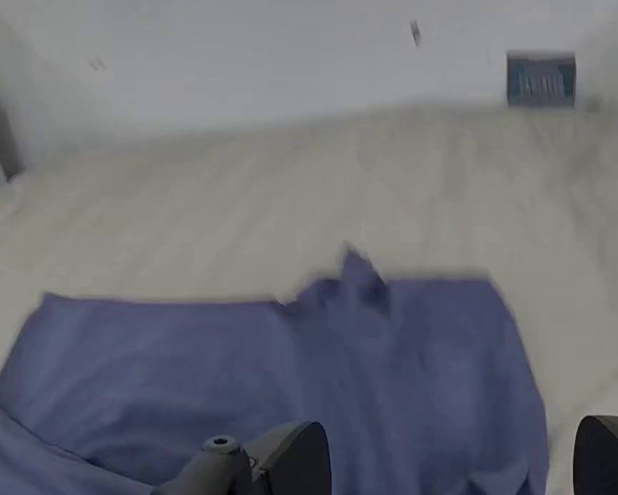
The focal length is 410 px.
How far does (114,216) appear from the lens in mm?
742

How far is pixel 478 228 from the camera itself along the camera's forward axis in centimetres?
45.6

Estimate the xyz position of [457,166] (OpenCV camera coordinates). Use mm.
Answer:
(227, -128, 595)

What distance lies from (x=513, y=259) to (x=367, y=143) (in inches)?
16.81

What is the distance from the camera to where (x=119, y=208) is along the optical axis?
30.05 inches

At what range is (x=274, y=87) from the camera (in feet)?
3.42

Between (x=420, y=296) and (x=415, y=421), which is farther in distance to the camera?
(x=420, y=296)

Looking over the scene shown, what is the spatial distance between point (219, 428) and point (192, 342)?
113 millimetres

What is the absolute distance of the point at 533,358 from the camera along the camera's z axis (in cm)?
29.9

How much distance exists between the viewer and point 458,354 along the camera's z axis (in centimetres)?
31.3

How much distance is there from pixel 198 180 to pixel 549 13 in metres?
0.86

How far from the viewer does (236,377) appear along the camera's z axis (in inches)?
14.57

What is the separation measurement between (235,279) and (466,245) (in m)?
0.28

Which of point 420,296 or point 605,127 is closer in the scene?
point 420,296

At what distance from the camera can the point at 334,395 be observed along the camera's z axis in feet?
1.05

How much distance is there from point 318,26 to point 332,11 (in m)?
0.05

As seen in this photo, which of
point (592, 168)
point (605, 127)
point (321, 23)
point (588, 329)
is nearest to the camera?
point (588, 329)

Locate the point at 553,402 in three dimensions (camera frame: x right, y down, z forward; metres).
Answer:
(0.182, 0.125, 0.261)

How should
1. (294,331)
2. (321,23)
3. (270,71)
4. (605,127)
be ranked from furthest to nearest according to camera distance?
(270,71) > (321,23) > (605,127) > (294,331)

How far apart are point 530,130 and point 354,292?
1.763 feet

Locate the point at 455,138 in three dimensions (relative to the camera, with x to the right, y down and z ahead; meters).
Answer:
(0.260, -0.202, 0.691)

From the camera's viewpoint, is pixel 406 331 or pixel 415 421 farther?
pixel 406 331

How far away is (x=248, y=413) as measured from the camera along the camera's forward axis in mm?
336
